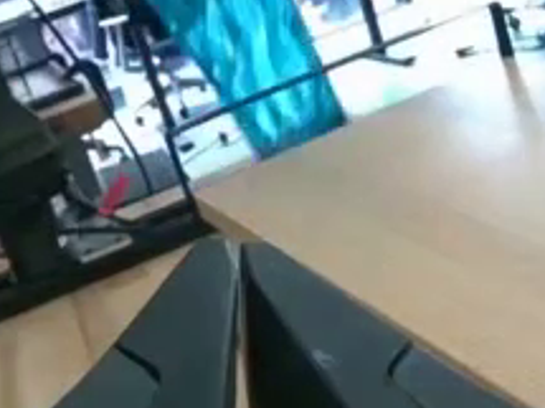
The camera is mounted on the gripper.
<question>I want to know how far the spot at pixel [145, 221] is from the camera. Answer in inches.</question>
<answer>It's roughly 31.9 inches from the lens.</answer>
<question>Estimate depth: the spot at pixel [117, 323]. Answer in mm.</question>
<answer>Maybe 661 millimeters.</answer>
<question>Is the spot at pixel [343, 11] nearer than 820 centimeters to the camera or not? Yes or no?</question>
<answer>Yes.</answer>
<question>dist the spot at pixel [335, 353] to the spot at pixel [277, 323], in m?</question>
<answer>~0.012 meters</answer>
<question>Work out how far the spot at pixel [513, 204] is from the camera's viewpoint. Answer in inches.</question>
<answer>Somewhere near 11.8 inches.</answer>
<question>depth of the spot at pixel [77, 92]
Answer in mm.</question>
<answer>That's 1868 millimeters.</answer>
